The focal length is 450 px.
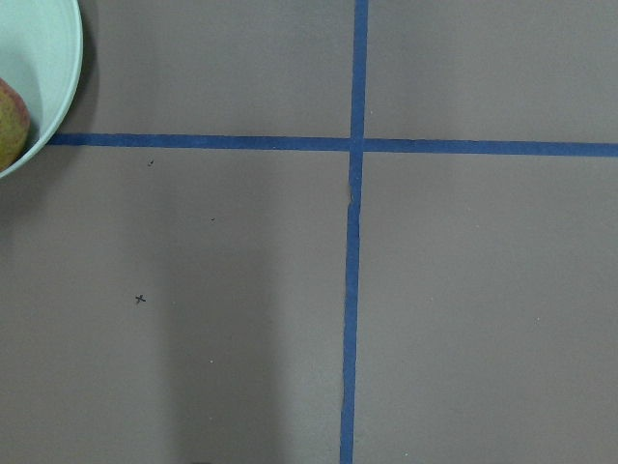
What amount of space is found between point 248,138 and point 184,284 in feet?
0.41

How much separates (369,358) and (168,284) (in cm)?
16.8

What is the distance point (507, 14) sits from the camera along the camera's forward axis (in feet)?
1.11

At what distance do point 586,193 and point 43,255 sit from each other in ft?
1.40

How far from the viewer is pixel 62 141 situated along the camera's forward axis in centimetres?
35.1

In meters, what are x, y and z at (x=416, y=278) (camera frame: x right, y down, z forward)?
(0.083, 0.037, 0.347)

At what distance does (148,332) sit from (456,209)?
260mm

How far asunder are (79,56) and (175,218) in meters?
0.13

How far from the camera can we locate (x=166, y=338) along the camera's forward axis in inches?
13.94

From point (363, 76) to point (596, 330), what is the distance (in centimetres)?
26.5

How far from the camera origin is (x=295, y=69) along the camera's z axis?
344 mm

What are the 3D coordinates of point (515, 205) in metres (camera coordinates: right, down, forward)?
(0.157, -0.019, 0.342)

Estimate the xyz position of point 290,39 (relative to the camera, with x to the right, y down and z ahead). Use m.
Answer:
(-0.015, -0.147, 0.344)

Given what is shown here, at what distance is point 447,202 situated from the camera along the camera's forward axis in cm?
34.4

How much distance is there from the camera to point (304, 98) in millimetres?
345

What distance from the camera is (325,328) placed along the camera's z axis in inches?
13.78

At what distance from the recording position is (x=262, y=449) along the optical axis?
0.35 meters

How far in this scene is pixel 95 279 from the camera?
354 millimetres
